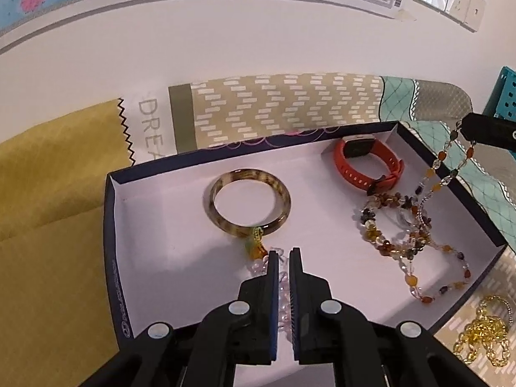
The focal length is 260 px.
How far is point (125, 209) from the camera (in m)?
0.169
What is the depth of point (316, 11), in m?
0.237
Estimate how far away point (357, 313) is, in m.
0.074
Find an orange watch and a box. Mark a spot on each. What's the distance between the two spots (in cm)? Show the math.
Orange watch: at (351, 145), depth ≈ 23.9 cm
Box: at (172, 267), depth ≈ 15.2 cm
Gap across the image ≈ 16.8 cm
Depth gap = 23.9 - 15.2 = 8.7 cm
Distance = sqrt(gap across the image^2 + depth gap^2) = sqrt(16.8^2 + 8.7^2) = 18.9 cm
